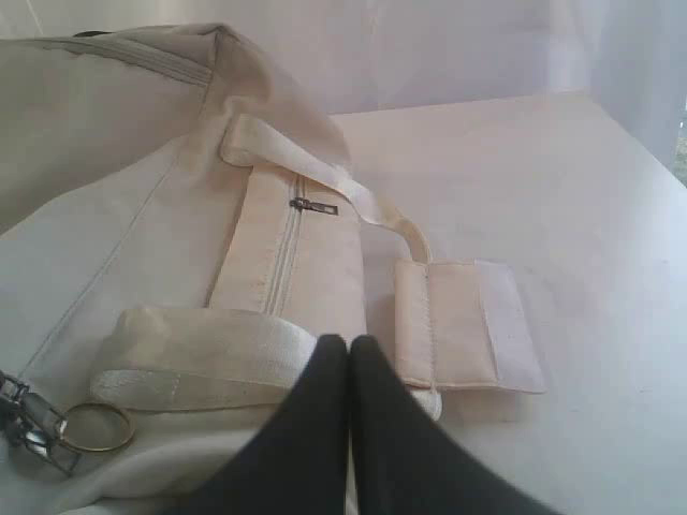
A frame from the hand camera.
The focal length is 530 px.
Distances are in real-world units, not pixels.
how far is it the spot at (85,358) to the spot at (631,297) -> About 13.3 inches
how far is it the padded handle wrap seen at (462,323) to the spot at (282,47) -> About 20.4 inches
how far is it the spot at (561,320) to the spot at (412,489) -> About 12.8 inches
